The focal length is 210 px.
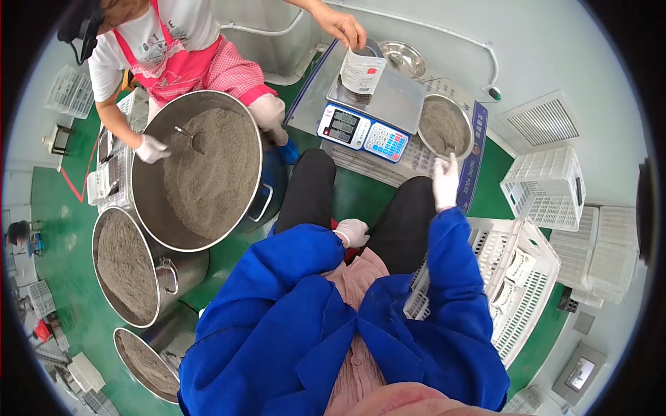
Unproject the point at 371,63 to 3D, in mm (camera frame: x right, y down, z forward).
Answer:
(97, -333, 387)

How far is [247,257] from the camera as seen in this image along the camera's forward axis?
0.387m

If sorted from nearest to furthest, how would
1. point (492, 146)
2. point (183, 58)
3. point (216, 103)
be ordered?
point (183, 58) → point (216, 103) → point (492, 146)

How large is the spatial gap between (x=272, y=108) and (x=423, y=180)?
1.659 feet

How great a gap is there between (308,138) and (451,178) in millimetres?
879

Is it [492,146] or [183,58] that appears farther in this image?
[492,146]

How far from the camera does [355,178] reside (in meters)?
1.059

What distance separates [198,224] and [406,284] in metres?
0.787

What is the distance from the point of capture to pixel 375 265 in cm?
51.7

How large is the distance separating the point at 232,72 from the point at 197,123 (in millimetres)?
269

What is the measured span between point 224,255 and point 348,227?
768 mm

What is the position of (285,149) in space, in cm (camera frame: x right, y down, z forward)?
(-20.2, -29.0, 95.3)

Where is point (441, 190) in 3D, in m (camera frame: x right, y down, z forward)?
(0.268, -0.049, 0.453)

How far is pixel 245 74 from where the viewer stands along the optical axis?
538mm

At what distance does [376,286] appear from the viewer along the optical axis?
452 mm

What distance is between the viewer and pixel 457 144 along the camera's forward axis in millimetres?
647

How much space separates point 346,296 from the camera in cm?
41.8

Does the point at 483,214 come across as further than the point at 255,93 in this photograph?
Yes

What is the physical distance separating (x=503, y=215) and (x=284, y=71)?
5.606 feet

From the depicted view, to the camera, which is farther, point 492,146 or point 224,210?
point 492,146

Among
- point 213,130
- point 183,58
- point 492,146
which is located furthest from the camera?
point 492,146

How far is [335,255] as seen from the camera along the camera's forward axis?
0.467 m

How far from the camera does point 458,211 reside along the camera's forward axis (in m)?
0.421
